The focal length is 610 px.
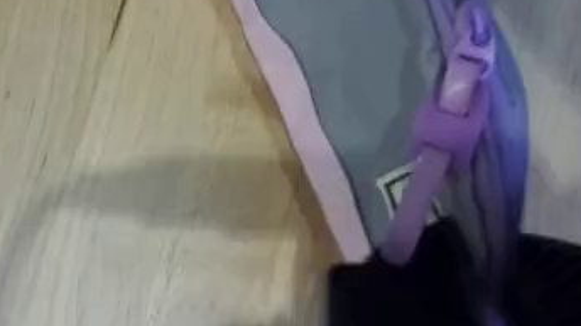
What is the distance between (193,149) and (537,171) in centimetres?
15.1

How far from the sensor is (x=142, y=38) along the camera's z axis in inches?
10.75

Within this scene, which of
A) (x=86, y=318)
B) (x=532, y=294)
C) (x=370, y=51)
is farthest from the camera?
(x=86, y=318)

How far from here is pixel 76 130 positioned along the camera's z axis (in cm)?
26.6

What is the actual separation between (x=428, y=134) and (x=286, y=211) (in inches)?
3.95

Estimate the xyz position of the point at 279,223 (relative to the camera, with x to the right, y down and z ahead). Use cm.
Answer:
(-0.4, 2.6, 26.1)

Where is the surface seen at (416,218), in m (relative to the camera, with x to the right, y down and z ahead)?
(0.035, 0.016, 0.170)

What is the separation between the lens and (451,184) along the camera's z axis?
175mm

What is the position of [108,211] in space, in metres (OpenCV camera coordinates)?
(-0.075, 0.021, 0.261)

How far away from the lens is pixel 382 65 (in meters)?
0.193

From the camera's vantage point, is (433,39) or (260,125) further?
(260,125)

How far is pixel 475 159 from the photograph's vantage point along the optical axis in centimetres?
17.3

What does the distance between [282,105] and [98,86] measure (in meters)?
0.080

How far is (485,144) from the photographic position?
0.173m

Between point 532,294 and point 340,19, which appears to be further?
point 340,19

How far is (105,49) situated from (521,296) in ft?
0.648

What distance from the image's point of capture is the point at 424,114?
17.7cm

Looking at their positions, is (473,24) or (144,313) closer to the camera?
(473,24)

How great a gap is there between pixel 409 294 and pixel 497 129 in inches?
2.24

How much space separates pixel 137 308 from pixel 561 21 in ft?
0.740

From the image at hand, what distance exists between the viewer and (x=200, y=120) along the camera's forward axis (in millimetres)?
268

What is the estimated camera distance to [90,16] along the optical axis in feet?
0.899

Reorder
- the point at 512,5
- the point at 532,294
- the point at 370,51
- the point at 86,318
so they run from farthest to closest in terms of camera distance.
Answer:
1. the point at 512,5
2. the point at 86,318
3. the point at 370,51
4. the point at 532,294
